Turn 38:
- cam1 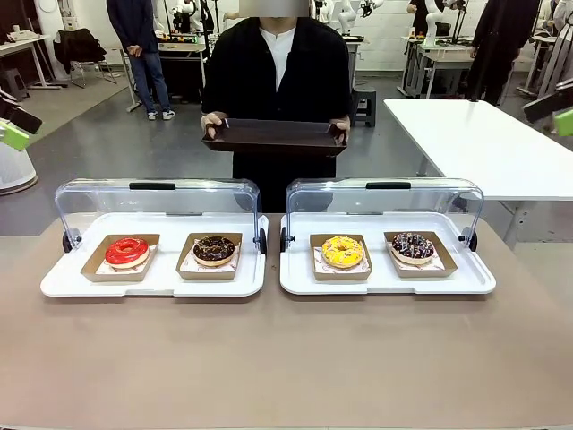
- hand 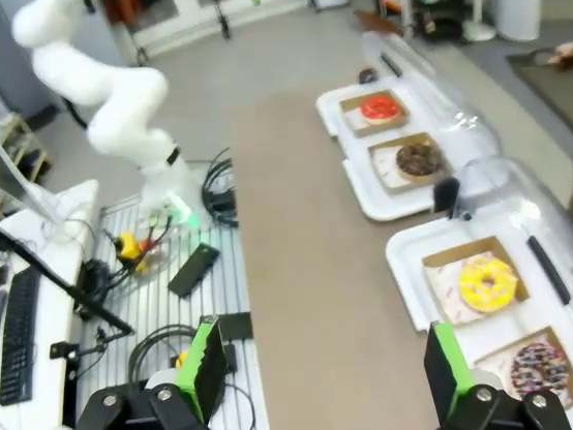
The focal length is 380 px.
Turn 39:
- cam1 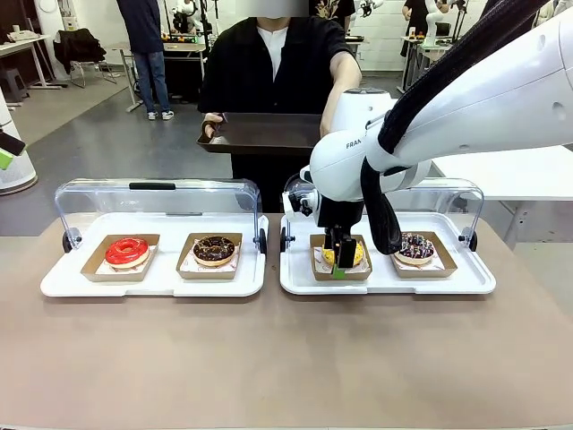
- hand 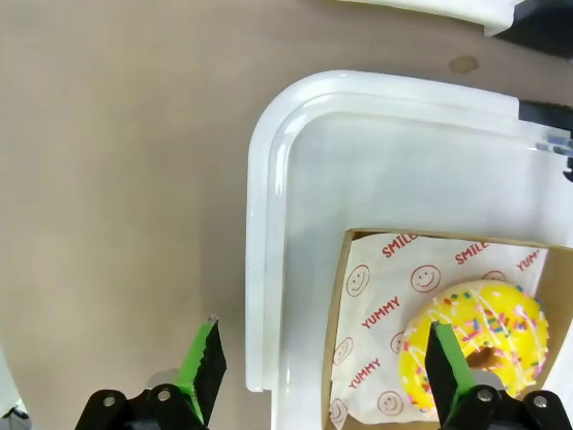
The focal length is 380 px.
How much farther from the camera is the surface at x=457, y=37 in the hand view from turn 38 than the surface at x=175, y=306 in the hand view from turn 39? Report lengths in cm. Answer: 256 centimetres
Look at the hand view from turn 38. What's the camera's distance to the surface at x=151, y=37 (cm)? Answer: 379 centimetres
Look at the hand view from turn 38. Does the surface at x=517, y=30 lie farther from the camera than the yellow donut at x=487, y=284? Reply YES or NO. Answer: YES
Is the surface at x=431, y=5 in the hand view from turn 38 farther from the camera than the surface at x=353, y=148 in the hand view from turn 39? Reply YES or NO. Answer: YES
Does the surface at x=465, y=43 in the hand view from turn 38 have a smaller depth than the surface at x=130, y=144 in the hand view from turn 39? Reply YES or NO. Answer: NO
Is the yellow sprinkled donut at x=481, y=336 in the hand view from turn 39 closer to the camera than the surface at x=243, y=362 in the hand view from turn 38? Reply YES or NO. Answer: YES
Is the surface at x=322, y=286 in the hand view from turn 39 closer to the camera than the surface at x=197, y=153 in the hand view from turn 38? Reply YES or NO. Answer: YES
